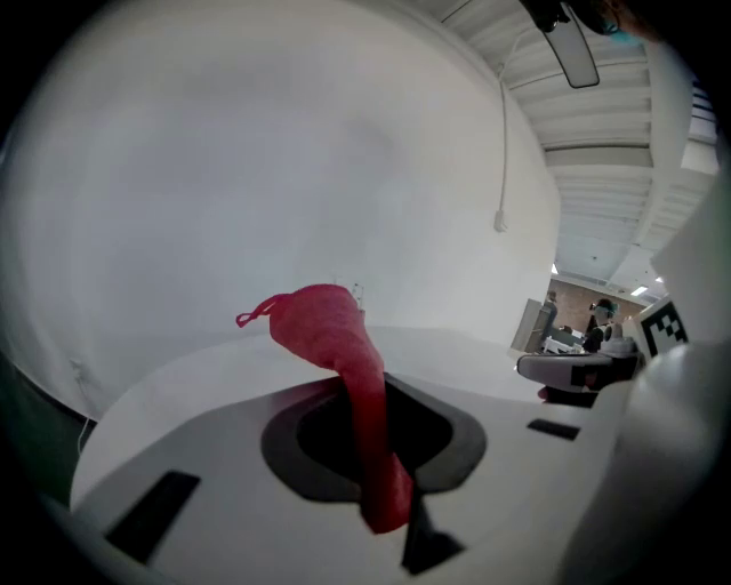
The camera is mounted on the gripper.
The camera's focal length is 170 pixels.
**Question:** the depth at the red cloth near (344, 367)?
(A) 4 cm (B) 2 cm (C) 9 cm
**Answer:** C

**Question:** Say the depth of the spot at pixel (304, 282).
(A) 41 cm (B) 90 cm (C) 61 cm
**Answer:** A

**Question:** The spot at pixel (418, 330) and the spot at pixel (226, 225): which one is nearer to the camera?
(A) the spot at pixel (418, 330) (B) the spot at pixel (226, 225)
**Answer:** B

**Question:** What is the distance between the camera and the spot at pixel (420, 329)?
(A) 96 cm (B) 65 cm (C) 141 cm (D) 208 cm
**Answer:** B

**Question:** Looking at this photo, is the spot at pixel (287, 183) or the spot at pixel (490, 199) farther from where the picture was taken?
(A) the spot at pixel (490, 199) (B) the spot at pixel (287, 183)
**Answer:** A

